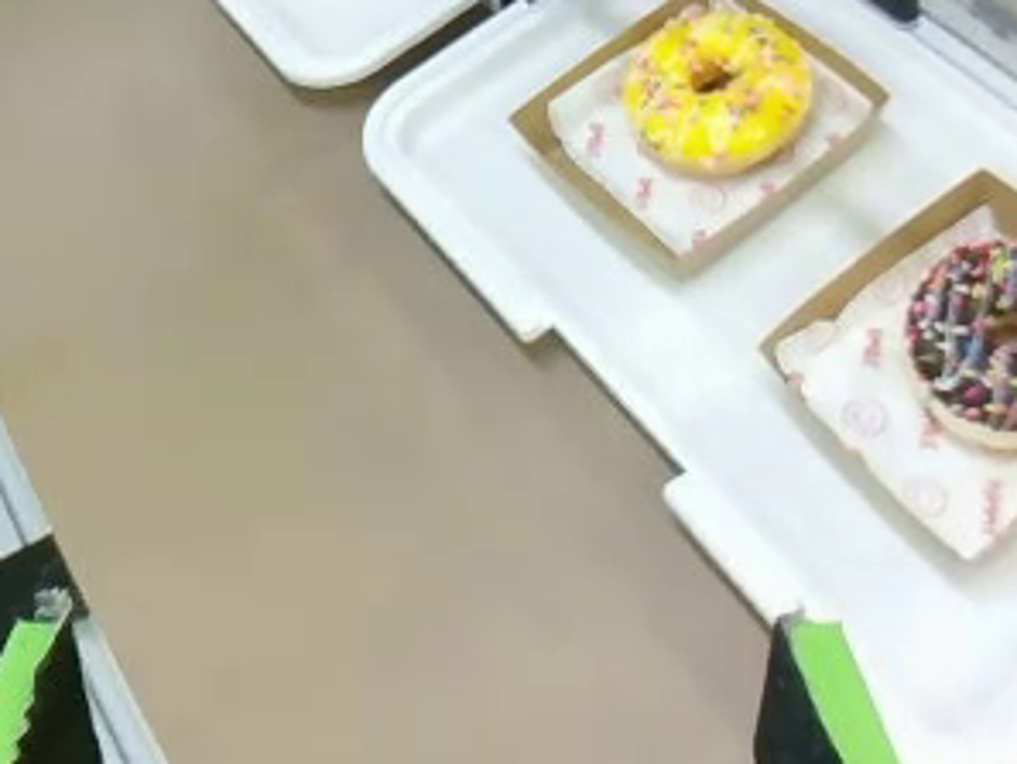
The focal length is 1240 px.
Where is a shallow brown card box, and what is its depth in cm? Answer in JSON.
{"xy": [535, 121], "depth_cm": 61.7}
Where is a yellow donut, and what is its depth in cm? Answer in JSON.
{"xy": [717, 94], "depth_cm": 58.4}
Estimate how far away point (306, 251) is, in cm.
65.1
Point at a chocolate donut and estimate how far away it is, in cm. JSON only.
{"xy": [1015, 334], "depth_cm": 45.8}
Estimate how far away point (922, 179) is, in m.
0.540
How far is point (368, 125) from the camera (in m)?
0.650
